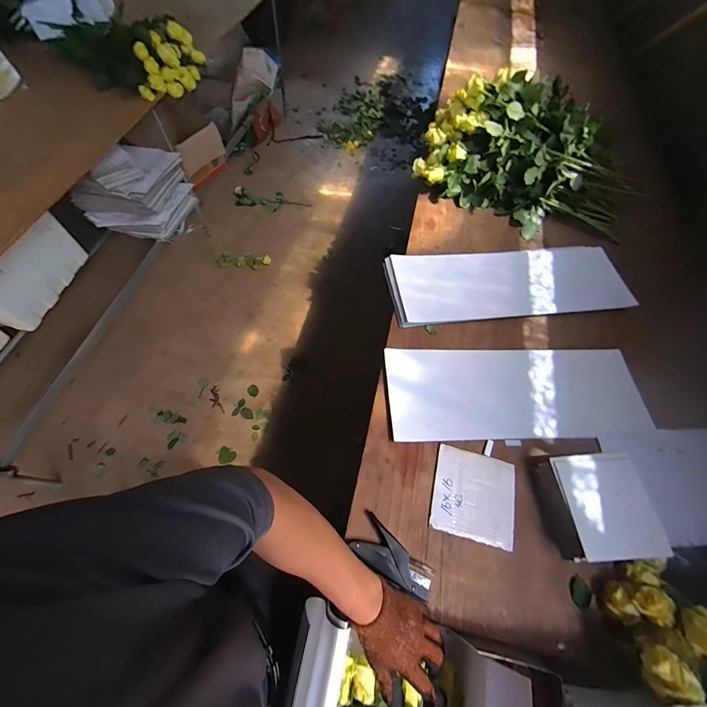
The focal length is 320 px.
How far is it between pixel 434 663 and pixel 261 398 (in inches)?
48.20

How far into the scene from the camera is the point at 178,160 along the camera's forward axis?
1504 millimetres

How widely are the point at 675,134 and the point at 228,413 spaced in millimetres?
2345

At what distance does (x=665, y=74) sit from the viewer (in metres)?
1.52

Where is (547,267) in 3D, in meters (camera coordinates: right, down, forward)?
(0.556, -0.245, 0.913)

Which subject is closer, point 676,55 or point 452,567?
point 452,567

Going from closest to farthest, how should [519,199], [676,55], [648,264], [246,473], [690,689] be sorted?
[246,473] → [690,689] → [519,199] → [648,264] → [676,55]

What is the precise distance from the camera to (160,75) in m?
1.25

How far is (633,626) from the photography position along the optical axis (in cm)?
51.9

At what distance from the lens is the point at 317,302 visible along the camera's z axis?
180.6 centimetres

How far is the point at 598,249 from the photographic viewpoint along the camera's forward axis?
3.221ft

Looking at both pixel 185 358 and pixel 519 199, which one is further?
pixel 185 358

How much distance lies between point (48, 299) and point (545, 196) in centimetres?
202.1

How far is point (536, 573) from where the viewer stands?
561 millimetres

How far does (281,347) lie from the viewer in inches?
64.87

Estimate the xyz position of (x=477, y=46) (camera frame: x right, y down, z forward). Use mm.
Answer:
(658, -1636, 1701)

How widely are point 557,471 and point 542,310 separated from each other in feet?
1.39

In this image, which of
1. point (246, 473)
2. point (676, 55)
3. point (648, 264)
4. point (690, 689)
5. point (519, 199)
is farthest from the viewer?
point (676, 55)

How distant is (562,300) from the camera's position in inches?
34.66

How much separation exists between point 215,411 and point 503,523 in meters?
1.28

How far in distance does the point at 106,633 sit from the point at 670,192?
6.522ft

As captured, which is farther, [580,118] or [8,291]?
[8,291]

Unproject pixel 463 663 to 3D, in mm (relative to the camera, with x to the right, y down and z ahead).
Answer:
(146, 411, 424)
